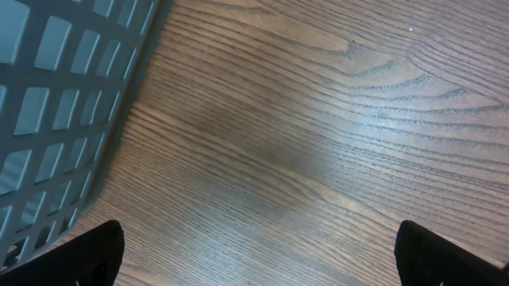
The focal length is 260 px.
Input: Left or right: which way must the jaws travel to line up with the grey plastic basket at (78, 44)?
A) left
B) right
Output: A
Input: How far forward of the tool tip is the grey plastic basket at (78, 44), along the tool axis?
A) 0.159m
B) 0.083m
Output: B
